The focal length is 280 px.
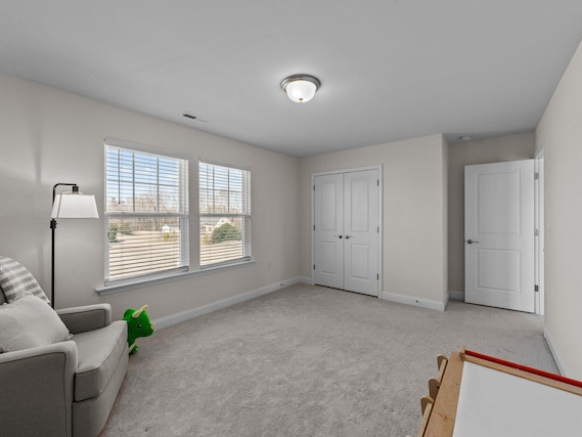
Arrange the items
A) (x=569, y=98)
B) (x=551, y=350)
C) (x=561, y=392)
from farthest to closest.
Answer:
(x=551, y=350), (x=569, y=98), (x=561, y=392)

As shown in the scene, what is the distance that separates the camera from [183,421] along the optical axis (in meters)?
1.79

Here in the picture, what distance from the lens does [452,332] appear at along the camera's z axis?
318 cm

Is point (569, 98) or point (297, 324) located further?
point (297, 324)

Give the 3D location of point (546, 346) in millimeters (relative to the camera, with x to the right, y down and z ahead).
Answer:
(2589, 1294, 2828)

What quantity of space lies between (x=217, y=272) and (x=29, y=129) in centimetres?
251

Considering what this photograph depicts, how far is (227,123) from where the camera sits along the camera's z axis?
137 inches

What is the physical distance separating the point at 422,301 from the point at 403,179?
1.83 meters

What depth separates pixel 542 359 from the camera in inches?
101

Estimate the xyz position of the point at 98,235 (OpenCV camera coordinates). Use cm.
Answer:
(-195, 18, 282)

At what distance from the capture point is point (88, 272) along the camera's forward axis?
2.75 m

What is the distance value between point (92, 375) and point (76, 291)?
140cm

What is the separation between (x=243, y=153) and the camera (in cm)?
439

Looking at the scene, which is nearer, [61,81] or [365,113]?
[61,81]

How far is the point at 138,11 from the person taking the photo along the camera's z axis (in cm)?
160

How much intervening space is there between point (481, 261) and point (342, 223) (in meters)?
2.16

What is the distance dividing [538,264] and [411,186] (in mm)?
1906

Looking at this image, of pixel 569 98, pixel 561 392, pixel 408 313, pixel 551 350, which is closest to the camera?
pixel 561 392

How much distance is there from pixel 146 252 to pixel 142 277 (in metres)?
0.29

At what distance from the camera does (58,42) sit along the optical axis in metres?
1.87

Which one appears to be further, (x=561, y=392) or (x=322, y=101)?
(x=322, y=101)

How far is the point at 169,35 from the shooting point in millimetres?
1810

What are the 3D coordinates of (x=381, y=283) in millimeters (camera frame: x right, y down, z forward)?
(1463, 1063, 4534)
